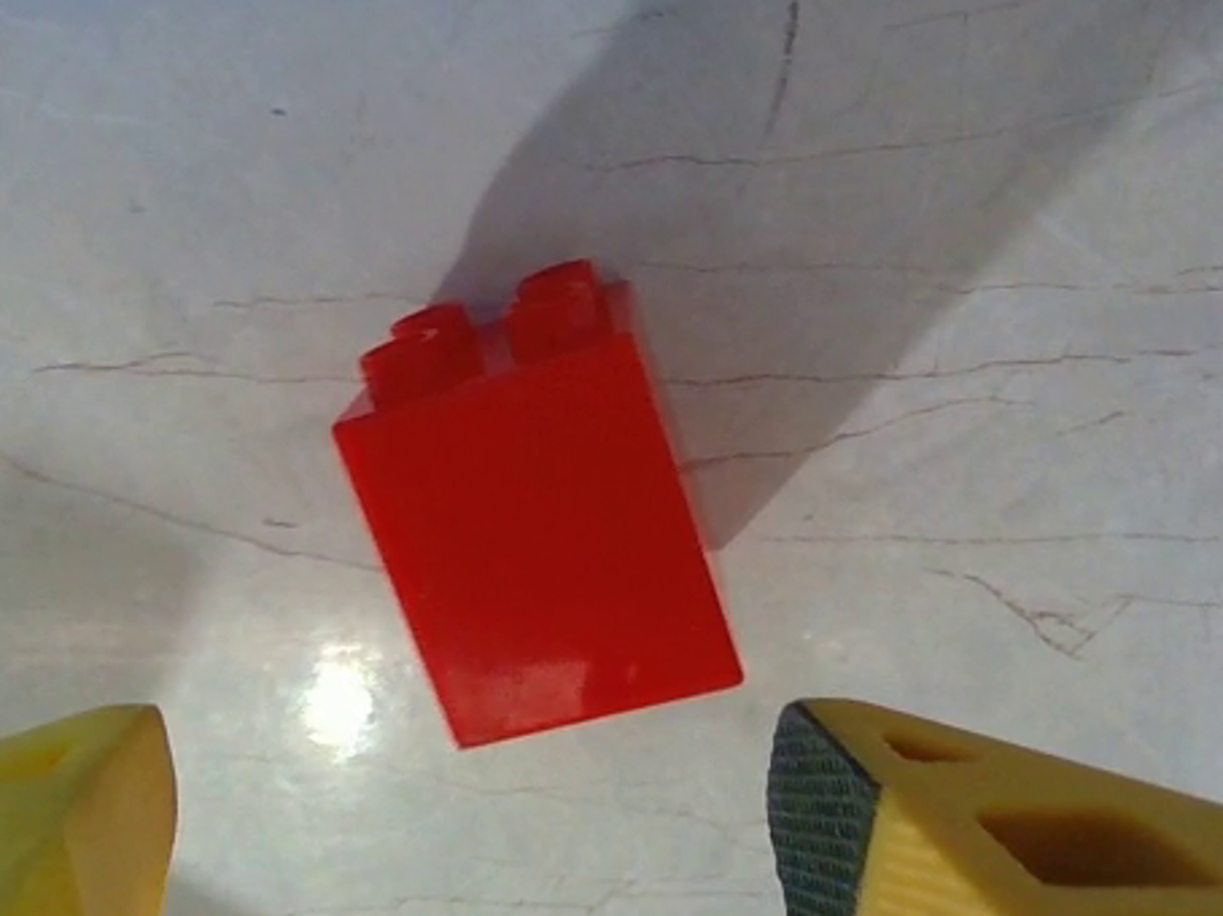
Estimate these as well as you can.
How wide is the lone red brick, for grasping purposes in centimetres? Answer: about 3.3 centimeters
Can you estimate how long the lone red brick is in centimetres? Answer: about 4.8 centimeters
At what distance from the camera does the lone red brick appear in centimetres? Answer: about 10.9 centimeters
